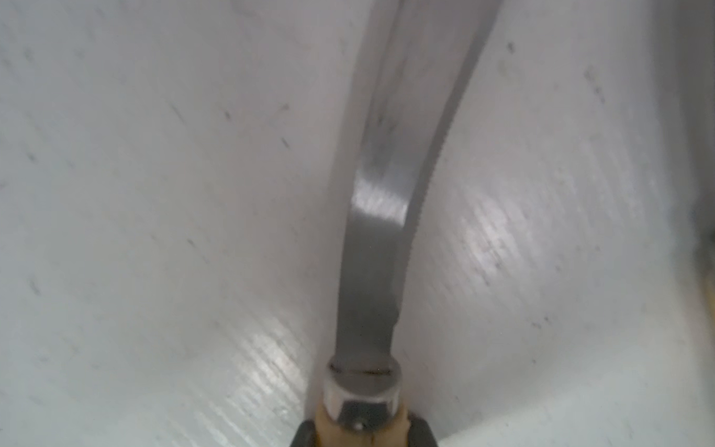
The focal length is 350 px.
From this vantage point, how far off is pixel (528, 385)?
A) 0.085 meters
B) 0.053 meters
A)
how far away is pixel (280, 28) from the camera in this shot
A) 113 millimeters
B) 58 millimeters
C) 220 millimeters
B)
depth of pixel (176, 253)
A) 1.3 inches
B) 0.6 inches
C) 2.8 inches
C)
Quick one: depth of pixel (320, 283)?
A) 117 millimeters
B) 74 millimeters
B)
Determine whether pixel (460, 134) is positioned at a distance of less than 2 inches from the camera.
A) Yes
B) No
B)
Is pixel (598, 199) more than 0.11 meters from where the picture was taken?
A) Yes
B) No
B)
